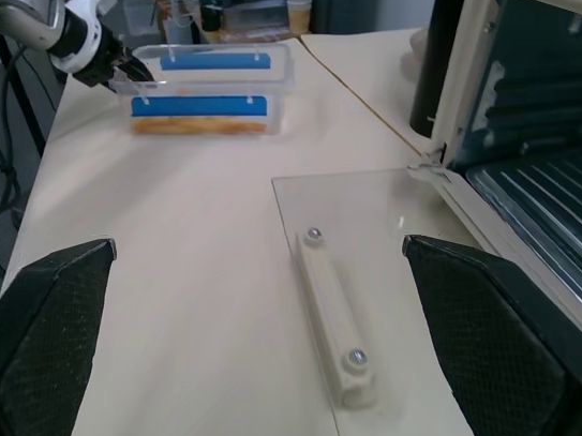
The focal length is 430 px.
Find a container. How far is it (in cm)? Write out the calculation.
Pixel: (226, 90)
Opposite edges: (116, 91), (288, 89)
Size in pixels = √((288 - 116)² + (91 - 89)²) = 172 px
Actual size ≈ 18.7 cm
Distance = focal length · actual size / size in pixels = 430 · 18.7 / 172 = 46.8 cm
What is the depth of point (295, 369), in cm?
25.1
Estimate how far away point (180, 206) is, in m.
0.389
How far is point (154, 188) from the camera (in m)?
0.417
